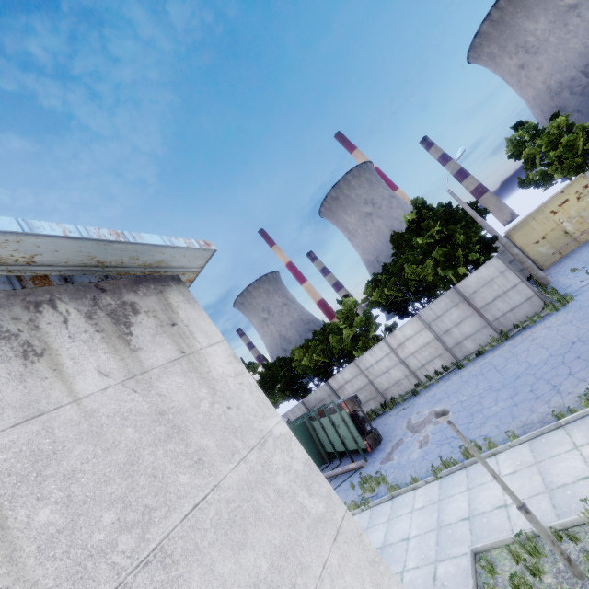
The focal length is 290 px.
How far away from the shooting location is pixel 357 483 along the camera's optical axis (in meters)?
13.7

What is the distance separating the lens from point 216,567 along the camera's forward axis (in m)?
2.49

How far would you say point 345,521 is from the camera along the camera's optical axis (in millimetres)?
3643

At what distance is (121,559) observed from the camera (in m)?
2.16

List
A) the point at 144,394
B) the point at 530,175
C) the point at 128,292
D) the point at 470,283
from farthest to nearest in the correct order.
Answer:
the point at 530,175
the point at 470,283
the point at 128,292
the point at 144,394

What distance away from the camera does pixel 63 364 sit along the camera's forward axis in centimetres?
274

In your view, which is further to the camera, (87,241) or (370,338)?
(370,338)

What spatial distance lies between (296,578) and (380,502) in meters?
10.1

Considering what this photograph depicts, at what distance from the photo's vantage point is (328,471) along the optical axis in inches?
697

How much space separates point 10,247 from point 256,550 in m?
3.65

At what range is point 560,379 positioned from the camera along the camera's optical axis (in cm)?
995

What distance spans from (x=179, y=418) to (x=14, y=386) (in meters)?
1.40

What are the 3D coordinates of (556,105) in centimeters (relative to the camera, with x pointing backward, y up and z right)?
(-7200, 4624, 6401)

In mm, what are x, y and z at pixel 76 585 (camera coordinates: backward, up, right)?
(-1942, -1921, -1436)

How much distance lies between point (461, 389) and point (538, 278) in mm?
10334

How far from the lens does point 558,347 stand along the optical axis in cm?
1173

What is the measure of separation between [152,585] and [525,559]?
275 inches

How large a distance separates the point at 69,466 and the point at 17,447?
1.25 feet

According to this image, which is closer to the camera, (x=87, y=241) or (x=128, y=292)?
(x=87, y=241)

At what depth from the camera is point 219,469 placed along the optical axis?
3.05 m

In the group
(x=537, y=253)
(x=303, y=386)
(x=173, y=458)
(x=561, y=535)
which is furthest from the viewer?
(x=303, y=386)

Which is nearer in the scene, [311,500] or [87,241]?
[87,241]

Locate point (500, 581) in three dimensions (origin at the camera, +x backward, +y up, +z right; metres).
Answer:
(-5.89, -5.73, 4.11)
